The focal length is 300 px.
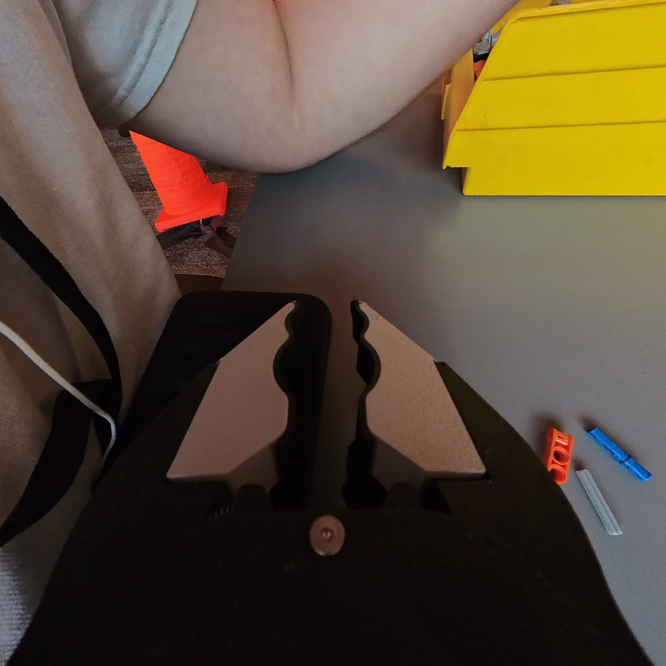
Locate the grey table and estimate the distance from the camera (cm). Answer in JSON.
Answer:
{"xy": [475, 281], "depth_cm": 18.5}

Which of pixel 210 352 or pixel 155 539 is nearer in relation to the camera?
pixel 155 539

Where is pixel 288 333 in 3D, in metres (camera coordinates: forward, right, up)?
(0.108, -0.016, 0.000)

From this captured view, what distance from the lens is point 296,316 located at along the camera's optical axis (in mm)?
122

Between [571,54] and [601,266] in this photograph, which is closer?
[571,54]

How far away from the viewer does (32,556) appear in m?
0.109

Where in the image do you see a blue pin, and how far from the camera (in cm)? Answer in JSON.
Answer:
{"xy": [618, 458], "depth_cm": 12.9}

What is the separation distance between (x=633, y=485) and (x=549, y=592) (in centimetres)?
12.9

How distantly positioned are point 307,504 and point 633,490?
139mm

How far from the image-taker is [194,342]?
0.551 feet

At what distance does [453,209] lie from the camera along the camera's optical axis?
215 millimetres

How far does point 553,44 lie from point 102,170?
8.65 inches

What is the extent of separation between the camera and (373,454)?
2.85 inches

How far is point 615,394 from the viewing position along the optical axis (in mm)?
145

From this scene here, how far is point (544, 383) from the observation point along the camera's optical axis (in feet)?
0.496

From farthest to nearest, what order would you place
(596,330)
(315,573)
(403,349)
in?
1. (596,330)
2. (403,349)
3. (315,573)

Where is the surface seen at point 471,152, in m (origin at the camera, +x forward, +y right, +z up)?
(0.186, 0.088, 0.114)

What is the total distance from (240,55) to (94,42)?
2.91 inches

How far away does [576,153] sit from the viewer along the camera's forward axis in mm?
176
